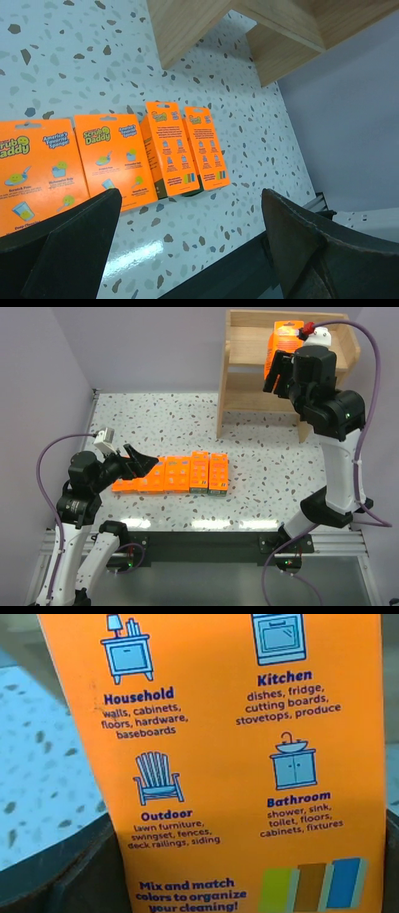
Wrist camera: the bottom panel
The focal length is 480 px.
Query: I want to know how far pixel (x=300, y=747) is from the camera. Give it in metres.
Result: It's 0.100 m away.
Query: Camera distance of the pack seen at (x=212, y=676) in metres?
Result: 0.095 m, roughly.
Query: What depth does the camera see pixel (x=52, y=911) at in metres?
Result: It's about 0.080 m away.
Query: Quick one: depth of pixel (x=106, y=828) in metres?
Result: Roughly 0.120 m.
